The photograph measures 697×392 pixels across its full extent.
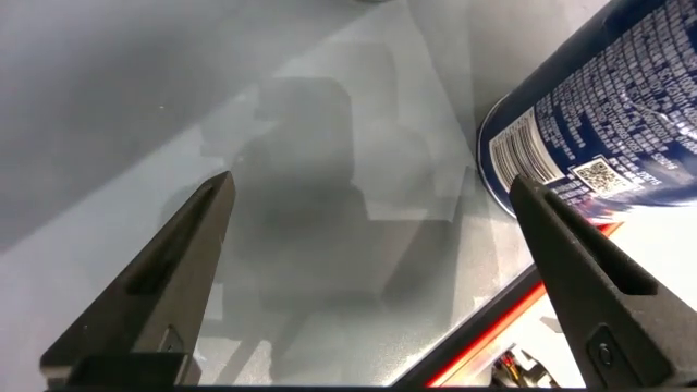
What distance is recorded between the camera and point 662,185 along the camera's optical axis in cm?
9.5

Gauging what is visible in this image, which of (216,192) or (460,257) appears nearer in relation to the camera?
(216,192)

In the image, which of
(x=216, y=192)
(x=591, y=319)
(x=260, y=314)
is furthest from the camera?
(x=260, y=314)

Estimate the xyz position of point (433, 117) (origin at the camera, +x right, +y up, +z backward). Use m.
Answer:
(0.040, 0.039, -0.165)

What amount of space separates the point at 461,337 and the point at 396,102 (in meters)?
0.106

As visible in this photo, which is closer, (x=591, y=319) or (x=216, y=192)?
(x=591, y=319)

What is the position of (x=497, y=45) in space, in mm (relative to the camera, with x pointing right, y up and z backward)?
(72, 76, -173)

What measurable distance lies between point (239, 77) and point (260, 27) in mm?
28

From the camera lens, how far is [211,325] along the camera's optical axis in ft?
0.479

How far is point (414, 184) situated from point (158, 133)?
0.387 ft

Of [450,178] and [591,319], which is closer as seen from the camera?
[591,319]

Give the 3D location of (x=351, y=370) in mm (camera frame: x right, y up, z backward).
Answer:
(1, -67, -143)

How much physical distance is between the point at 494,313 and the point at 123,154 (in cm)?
17.6

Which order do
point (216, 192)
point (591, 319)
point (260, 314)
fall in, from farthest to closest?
point (260, 314) → point (216, 192) → point (591, 319)

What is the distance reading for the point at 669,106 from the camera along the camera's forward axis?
0.082 m

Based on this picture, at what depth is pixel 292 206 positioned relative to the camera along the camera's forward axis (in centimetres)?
15.6

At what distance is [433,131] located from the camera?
0.537 ft

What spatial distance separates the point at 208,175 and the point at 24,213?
80 millimetres

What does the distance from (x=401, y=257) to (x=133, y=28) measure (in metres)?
0.167

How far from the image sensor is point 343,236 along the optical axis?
154 mm

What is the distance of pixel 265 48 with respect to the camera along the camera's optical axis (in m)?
0.171

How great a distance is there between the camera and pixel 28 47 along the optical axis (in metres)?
0.168

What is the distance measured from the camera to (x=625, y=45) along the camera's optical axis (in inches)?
3.47
